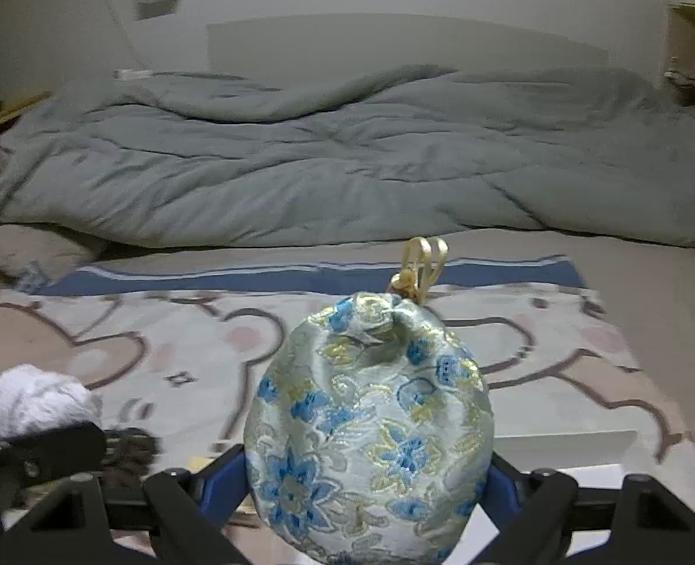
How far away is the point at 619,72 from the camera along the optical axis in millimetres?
904

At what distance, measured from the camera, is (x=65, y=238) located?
70.9 centimetres

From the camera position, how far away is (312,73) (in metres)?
1.110

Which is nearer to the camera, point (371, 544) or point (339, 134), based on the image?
point (371, 544)

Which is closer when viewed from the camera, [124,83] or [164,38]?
[124,83]

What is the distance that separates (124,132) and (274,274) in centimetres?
52.2

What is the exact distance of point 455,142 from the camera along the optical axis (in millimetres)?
789

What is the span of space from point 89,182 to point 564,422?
32.58 inches

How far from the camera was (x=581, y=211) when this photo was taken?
74.1cm

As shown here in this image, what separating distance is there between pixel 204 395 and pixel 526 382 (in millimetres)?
357

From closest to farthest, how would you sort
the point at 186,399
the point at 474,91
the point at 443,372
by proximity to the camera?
the point at 443,372
the point at 186,399
the point at 474,91

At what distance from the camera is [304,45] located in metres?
1.067

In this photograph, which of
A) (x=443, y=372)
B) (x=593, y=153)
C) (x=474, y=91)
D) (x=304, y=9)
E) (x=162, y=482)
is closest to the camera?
(x=162, y=482)

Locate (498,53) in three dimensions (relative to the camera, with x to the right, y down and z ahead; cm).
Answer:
(41.7, -67.3, 106.6)

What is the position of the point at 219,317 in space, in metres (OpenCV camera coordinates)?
(-0.169, 0.044, 0.554)

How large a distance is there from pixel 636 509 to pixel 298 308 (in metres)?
0.517

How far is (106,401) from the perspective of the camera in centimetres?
44.0

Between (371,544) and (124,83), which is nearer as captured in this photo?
(371,544)

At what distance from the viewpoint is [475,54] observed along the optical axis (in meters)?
1.072

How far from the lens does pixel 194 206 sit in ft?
2.405

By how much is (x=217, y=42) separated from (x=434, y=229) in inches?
33.32

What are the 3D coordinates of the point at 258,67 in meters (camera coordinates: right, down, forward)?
(-0.252, -0.613, 1.097)

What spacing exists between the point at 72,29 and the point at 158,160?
0.775 metres
